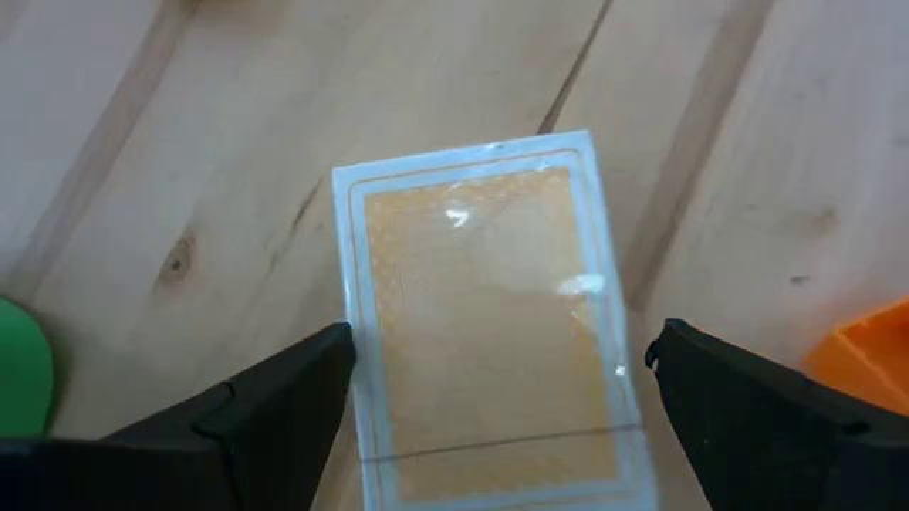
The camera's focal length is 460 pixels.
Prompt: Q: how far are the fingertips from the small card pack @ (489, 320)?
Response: Approx. 0.005 metres.

